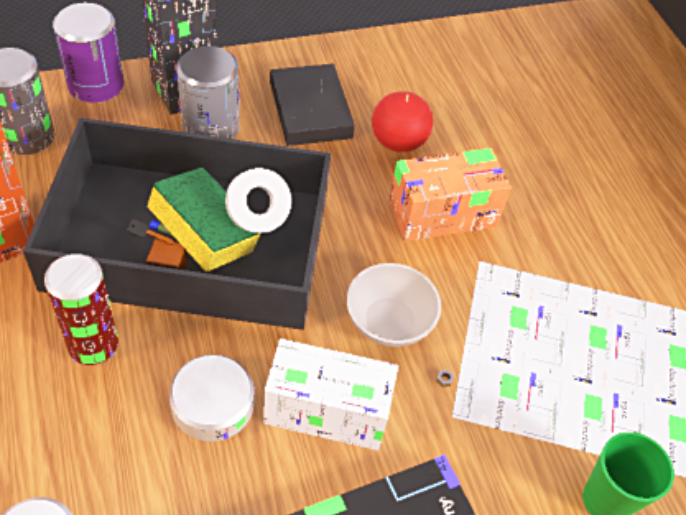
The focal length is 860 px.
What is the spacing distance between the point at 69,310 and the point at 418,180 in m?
0.417

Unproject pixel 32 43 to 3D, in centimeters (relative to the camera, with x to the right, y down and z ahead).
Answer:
(-89.0, -61.3, 244.3)

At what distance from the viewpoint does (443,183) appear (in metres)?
0.997

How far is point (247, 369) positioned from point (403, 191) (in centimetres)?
27.6

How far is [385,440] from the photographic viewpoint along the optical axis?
88.2 centimetres

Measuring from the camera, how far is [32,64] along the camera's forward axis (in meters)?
0.988

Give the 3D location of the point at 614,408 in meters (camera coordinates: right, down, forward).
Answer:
(0.291, 0.162, 0.926)

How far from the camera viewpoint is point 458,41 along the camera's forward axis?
126.4 cm

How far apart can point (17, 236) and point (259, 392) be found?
32.4 centimetres

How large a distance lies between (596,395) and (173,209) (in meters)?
0.504

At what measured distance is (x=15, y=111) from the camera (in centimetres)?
100.1

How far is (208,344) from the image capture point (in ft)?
3.051

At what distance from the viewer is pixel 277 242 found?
3.332 ft

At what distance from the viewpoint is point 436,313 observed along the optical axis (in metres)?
0.939
